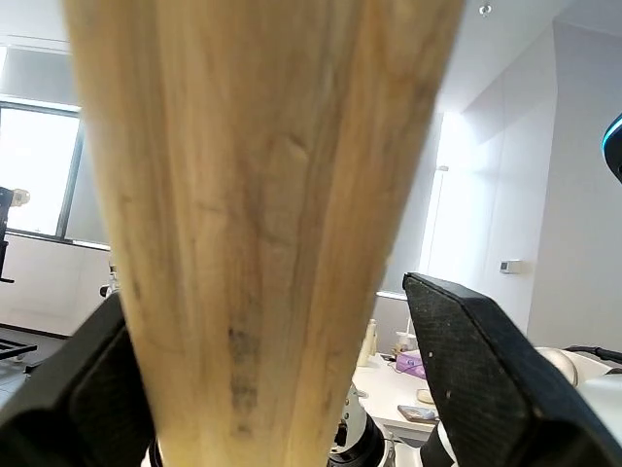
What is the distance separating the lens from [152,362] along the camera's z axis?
0.187ft

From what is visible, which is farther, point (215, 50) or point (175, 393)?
point (175, 393)

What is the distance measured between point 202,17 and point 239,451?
7.9cm

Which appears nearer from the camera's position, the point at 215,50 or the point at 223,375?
the point at 215,50

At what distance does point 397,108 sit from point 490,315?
49 mm

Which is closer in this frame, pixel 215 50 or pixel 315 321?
pixel 215 50

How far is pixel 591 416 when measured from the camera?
4.4cm

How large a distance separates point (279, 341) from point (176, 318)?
0.019m

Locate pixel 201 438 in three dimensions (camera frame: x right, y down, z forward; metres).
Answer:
(-0.024, 0.040, 0.065)

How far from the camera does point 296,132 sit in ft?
0.125

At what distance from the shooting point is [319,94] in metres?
0.036

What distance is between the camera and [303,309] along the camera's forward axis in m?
0.055

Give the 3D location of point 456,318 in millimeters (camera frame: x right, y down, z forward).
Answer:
(33, 15, 68)

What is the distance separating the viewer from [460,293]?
0.071 m

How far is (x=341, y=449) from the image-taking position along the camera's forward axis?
0.272 meters

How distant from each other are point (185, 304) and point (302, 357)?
24 millimetres

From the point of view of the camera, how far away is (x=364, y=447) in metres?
0.281

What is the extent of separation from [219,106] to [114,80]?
0.013 meters

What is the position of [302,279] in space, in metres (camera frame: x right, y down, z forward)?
(-0.001, 0.004, 0.052)

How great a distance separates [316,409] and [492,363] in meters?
0.036

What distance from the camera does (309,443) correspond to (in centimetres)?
6.8
